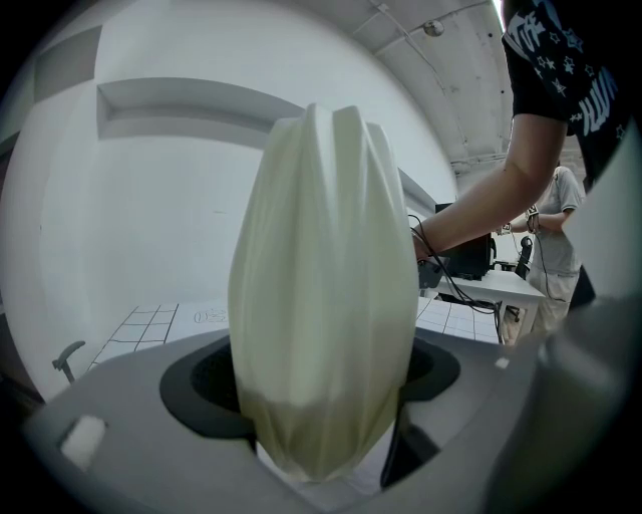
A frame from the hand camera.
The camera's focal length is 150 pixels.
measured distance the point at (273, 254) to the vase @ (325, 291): 1.2in
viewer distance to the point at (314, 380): 2.4in
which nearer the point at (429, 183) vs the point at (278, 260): The point at (278, 260)
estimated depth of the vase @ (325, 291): 2.5in
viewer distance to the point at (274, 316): 2.7in
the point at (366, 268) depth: 2.7in
